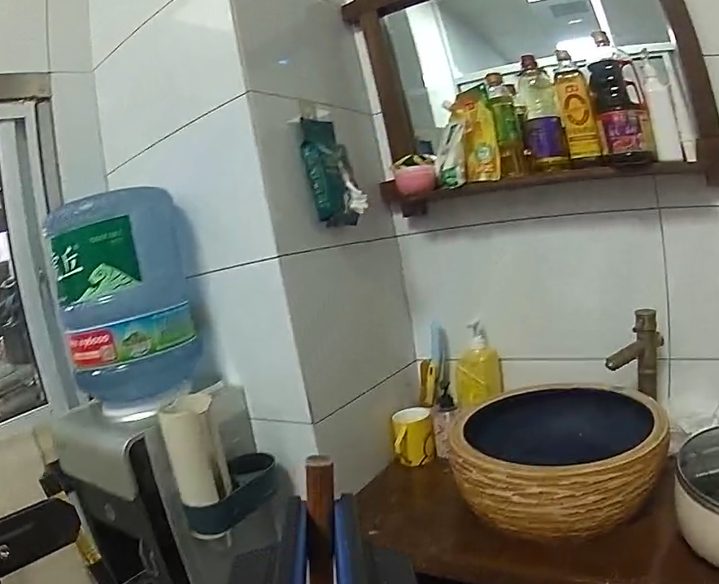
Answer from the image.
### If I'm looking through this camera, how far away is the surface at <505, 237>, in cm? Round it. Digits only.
103

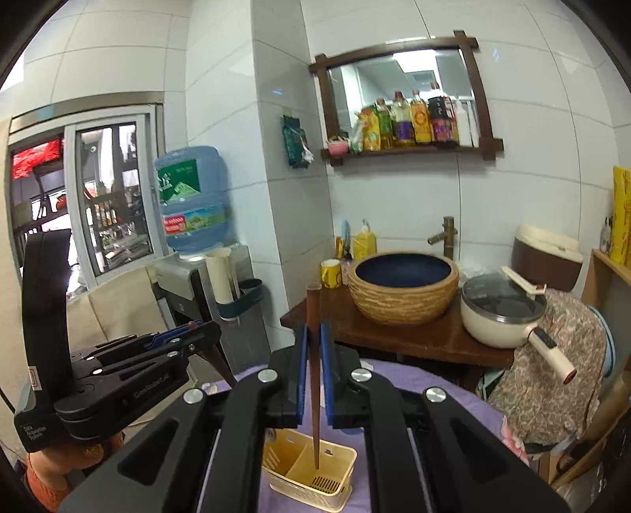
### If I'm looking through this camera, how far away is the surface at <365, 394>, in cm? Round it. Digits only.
7

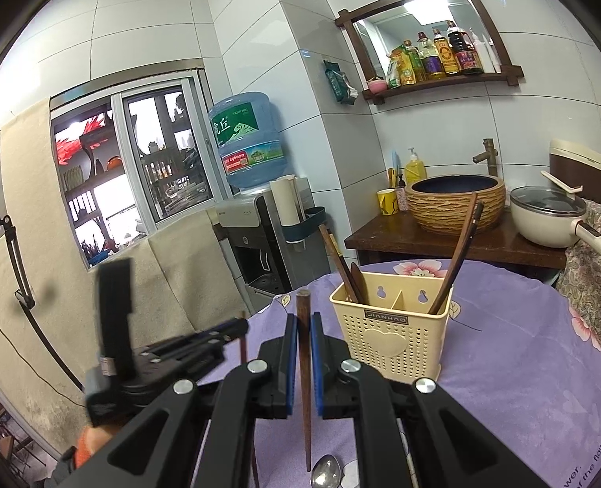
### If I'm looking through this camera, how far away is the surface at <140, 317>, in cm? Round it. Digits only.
82

